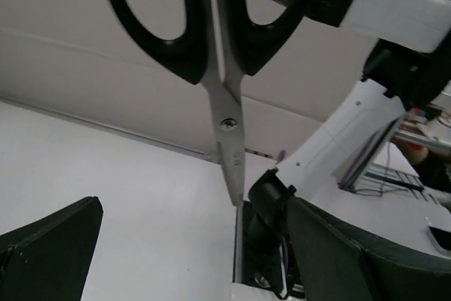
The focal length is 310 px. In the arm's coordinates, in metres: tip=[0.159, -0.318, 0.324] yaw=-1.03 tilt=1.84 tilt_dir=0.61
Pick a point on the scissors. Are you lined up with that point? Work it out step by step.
Scissors: at (251, 43)
Spot straight below the gripper: (193, 202)
Gap right in the picture ≈ 0.003 m
Gap up in the picture ≈ -0.002 m
Picture right, in the arm's axes = (cos(yaw), sin(yaw)) = (cos(-1.03), sin(-1.03)) = (0.515, -0.857)
Picture up, in the arm's axes = (-sin(yaw), cos(yaw)) = (0.857, 0.515)
Move = gap right * picture right + gap up * picture up = 0.003 * (0.515, -0.857) + (-0.002) * (0.857, 0.515) = (0.000, -0.004) m
New position = tip + move = (0.159, -0.318) + (0.000, -0.004) = (0.159, -0.322) m
Distance to move = sqrt(0.000^2 + (-0.004)^2) = 0.004 m
Lined up (within 0.02 m)? 0.004 < 0.02, so yes
